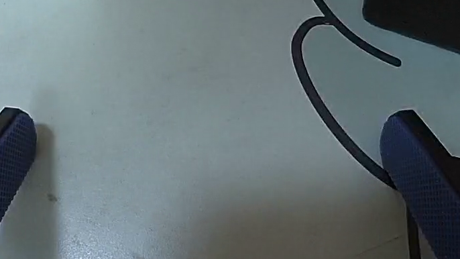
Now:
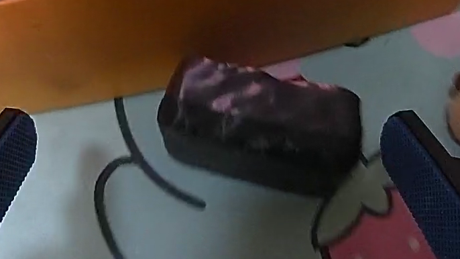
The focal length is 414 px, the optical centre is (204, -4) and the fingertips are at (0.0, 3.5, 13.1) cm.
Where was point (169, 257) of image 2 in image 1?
[375, 111]
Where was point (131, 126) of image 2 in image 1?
out of view
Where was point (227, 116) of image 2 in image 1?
out of view
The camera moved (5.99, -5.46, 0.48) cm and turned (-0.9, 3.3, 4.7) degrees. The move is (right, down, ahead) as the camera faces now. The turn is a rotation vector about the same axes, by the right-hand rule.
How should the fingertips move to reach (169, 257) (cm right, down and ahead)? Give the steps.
Same point in image 1: (375, 111)
Lens distortion: too large to triangulate
Depth ≈ 11.4 cm
Right of the camera ≈ -1.1 cm
Down from the camera ≈ 8.4 cm
From the fingertips = (right, down, depth) − fingertips = (-1.1, 8.4, 11.4) − (0.0, 3.5, 13.1) = (-1.1, 4.9, -1.7) cm
Between the fingers? no
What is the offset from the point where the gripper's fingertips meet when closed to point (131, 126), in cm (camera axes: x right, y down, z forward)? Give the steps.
Same point in image 1: out of view, so can't triangulate
Depth ≈ 14.4 cm
Right of the camera ≈ -2.7 cm
Down from the camera ≈ 4.7 cm
From the fingertips = (right, down, depth) − fingertips = (-2.7, 4.7, 14.4) − (0.0, 3.5, 13.1) = (-2.7, 1.2, 1.3) cm
Between the fingers? maybe
